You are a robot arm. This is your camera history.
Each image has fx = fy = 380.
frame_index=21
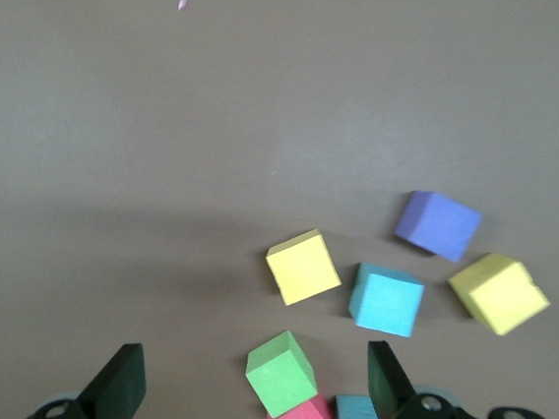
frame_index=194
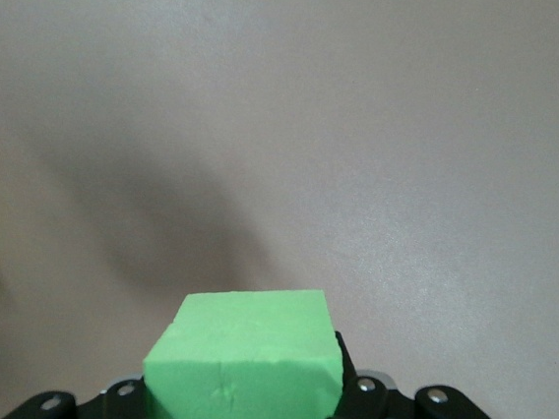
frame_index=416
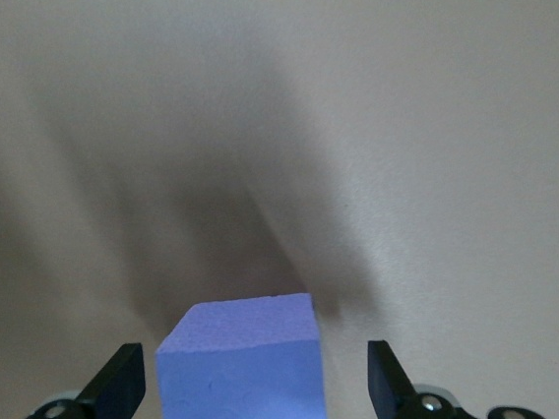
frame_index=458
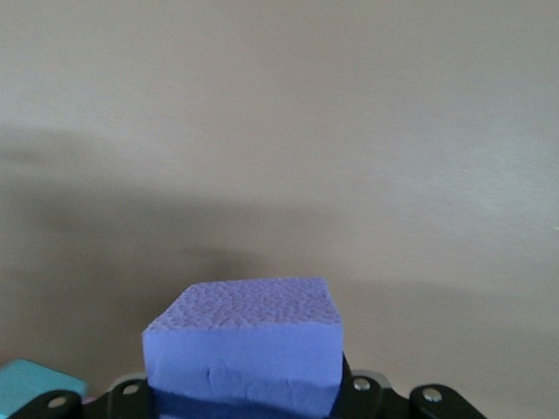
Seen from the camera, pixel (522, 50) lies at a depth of 25.8 cm.
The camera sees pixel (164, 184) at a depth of 29.2 cm.
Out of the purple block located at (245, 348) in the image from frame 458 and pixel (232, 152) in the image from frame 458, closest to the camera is the purple block located at (245, 348) in the image from frame 458.
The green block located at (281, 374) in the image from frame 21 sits 41.4 cm from the camera.
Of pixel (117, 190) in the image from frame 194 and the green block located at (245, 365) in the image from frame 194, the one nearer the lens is the green block located at (245, 365) in the image from frame 194.
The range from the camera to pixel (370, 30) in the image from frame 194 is 26.6 cm.
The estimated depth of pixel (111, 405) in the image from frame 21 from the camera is 12.0 cm.
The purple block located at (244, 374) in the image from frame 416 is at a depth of 13.0 cm.
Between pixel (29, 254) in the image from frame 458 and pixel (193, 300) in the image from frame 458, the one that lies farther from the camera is pixel (29, 254) in the image from frame 458.
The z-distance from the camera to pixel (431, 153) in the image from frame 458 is 26.8 cm.
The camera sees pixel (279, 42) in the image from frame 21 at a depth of 45.0 cm.
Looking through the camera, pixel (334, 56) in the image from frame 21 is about 44.9 cm away.
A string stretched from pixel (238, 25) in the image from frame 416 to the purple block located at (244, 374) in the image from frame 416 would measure 15.4 cm.
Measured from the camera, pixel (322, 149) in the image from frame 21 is 45.6 cm away.
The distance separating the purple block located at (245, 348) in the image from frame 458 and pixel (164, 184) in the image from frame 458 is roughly 20.8 cm.
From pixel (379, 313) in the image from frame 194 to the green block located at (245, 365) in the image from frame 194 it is 18.5 cm.
